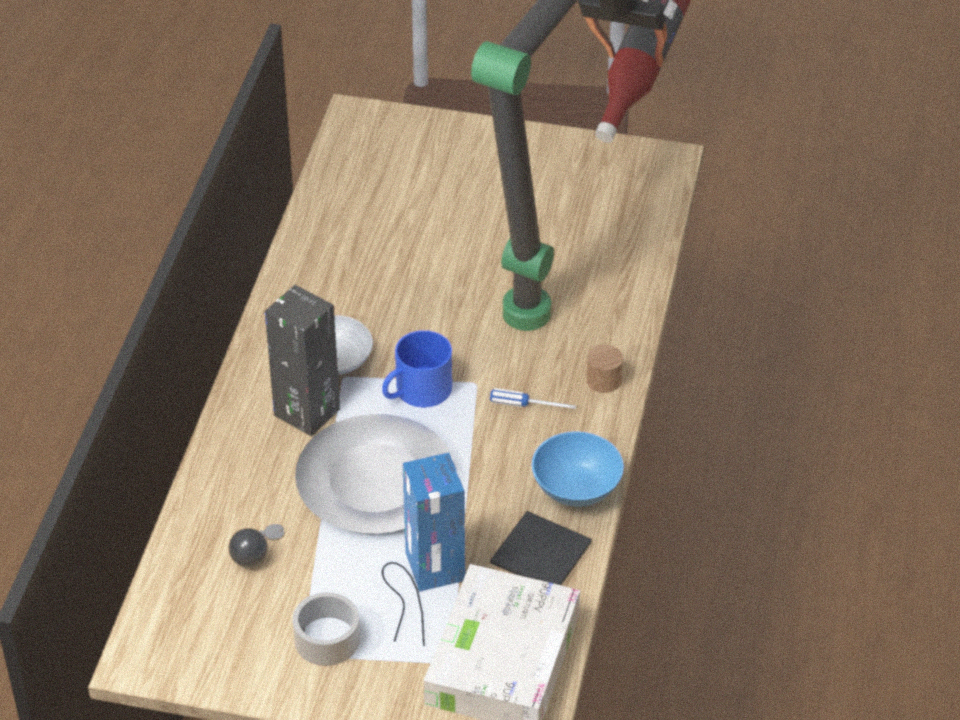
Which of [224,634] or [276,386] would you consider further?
[276,386]

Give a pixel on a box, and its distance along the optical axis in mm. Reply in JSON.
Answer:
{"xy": [502, 647], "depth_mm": 3149}

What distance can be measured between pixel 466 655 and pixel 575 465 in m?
0.424

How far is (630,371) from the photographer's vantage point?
359.5cm

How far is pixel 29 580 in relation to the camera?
314.0 centimetres

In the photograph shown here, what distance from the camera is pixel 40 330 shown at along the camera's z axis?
15.567ft

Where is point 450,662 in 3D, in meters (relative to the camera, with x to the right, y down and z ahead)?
(-0.040, 0.407, 3.131)

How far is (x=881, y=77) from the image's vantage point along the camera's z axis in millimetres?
5328

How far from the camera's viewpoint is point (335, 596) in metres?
3.220

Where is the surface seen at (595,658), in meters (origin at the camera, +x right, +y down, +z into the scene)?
(0.206, 0.534, 4.163)

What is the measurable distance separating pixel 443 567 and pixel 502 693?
241mm

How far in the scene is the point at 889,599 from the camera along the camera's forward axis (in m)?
4.259

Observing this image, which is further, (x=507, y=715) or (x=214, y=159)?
(x=214, y=159)

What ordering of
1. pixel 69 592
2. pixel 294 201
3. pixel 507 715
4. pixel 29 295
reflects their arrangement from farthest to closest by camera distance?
pixel 29 295 > pixel 294 201 > pixel 69 592 > pixel 507 715

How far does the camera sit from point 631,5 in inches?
142.09

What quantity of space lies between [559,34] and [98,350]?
1.415 m

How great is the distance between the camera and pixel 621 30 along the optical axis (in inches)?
174.78

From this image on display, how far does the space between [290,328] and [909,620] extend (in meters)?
1.462
